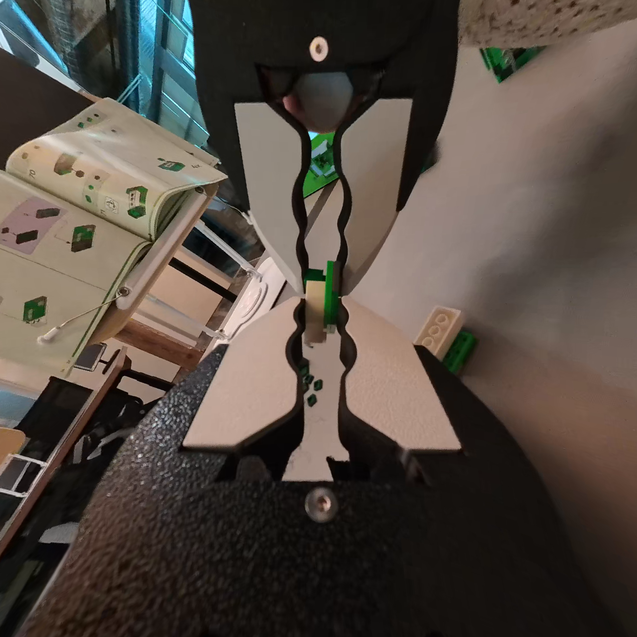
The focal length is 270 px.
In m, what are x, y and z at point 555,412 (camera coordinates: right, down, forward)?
(0.100, 0.039, 0.112)

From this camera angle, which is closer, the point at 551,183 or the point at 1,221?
the point at 551,183

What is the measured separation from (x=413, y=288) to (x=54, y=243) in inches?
15.34

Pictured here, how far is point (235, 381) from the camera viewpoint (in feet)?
0.262

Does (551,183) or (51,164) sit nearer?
(551,183)

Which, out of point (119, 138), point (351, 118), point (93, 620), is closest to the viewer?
point (93, 620)

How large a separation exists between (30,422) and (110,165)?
2630mm

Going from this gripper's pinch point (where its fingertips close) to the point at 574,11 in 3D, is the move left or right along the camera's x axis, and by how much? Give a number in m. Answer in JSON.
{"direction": "right", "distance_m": 0.117}

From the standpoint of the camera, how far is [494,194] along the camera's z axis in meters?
0.198

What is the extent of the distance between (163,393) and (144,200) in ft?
12.020

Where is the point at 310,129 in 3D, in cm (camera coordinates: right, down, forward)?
(-0.4, -9.5, 13.4)

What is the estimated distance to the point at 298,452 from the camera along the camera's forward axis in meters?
0.211

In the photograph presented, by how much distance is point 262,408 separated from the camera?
7.2 cm

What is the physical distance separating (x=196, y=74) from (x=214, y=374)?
4.33 inches

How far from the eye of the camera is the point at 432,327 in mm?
157

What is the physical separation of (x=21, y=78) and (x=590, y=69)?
631mm

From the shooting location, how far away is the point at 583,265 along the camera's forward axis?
0.132 metres

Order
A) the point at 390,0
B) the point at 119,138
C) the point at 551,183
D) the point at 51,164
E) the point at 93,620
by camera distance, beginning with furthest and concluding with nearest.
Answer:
the point at 119,138 → the point at 51,164 → the point at 551,183 → the point at 390,0 → the point at 93,620

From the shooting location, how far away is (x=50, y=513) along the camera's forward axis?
1294mm

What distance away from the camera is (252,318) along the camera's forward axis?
0.432 meters

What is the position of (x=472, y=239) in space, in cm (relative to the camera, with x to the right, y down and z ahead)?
(11.0, -5.6, 19.1)

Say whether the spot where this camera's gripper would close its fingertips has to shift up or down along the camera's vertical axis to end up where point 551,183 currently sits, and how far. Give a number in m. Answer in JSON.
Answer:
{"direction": "up", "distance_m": 0.076}

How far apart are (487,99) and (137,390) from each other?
12.719ft

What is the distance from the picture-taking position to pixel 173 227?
0.368m

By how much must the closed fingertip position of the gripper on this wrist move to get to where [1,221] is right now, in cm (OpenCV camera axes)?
(-34.5, -9.6, 14.6)

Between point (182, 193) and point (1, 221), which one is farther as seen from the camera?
point (182, 193)

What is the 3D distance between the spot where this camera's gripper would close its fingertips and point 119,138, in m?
0.444
